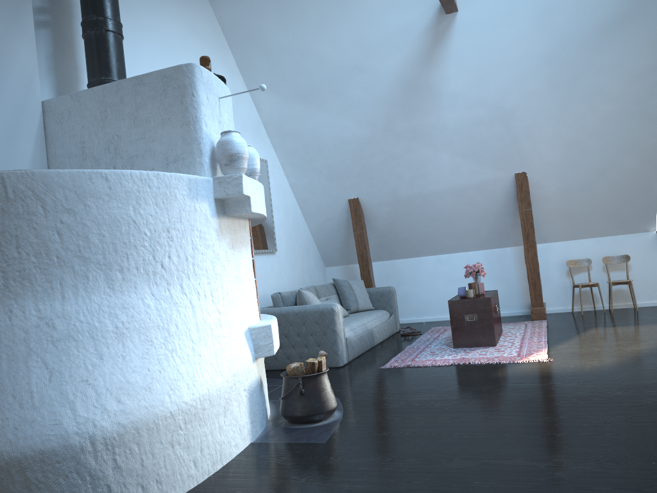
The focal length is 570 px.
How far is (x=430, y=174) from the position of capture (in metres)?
7.40

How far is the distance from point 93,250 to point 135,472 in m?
1.06

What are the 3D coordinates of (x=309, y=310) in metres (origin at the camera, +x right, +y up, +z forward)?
(-0.18, -0.62, 5.54)

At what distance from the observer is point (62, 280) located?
269 centimetres

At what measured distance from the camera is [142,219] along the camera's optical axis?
116 inches

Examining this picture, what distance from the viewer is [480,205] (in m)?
7.55

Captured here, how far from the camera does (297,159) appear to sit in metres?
7.66

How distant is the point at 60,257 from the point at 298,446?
1610 mm

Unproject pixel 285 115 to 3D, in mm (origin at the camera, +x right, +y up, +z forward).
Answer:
(-552, 1663, 7248)

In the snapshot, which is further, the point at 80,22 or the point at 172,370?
the point at 80,22

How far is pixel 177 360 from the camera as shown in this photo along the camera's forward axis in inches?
112

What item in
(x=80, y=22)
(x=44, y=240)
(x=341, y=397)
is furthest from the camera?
(x=80, y=22)

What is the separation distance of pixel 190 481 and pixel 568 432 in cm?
191

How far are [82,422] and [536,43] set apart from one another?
570cm

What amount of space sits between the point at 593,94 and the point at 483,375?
12.1 feet

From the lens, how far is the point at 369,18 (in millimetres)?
6235

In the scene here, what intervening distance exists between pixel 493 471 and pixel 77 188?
2.34 m

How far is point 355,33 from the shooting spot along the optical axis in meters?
6.37

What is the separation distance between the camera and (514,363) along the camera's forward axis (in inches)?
187

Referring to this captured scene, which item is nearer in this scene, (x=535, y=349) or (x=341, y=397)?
(x=341, y=397)

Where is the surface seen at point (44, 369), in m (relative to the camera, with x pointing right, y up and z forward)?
(-1.22, -0.53, 2.45)

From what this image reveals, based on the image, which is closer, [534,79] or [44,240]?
[44,240]

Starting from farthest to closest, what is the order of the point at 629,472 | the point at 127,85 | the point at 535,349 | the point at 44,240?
the point at 535,349, the point at 127,85, the point at 44,240, the point at 629,472
